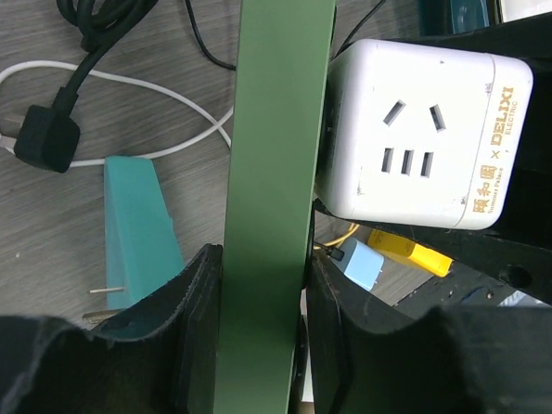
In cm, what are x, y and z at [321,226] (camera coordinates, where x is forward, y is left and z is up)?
(35.5, -4.4, -1.9)

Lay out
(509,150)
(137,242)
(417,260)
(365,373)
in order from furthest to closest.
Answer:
(417,260) → (137,242) → (509,150) → (365,373)

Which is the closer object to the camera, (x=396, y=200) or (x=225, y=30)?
(x=396, y=200)

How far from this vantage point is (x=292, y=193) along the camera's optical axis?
11.6 cm

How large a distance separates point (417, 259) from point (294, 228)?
258 millimetres

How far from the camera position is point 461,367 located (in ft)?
0.116

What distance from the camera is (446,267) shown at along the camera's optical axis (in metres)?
0.357

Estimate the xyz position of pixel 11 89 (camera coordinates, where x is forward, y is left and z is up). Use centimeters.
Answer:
(22.7, 16.9, 7.5)

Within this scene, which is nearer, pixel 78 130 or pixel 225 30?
pixel 78 130

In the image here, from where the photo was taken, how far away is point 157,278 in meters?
0.180

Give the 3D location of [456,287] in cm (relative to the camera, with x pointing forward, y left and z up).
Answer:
(45.9, -22.8, -10.1)

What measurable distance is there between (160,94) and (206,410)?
23.0cm

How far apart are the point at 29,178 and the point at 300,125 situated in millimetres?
212

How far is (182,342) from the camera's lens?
0.074 metres

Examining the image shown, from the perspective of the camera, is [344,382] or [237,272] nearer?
[344,382]

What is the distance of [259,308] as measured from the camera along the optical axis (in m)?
0.122

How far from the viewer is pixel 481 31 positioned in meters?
0.130

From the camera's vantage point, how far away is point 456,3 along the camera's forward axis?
1.027ft

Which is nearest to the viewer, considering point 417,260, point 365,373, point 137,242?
point 365,373

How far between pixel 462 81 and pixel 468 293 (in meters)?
0.435

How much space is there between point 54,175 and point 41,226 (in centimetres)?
3.6

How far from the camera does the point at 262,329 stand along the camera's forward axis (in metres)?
0.124

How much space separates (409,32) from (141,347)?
0.421m
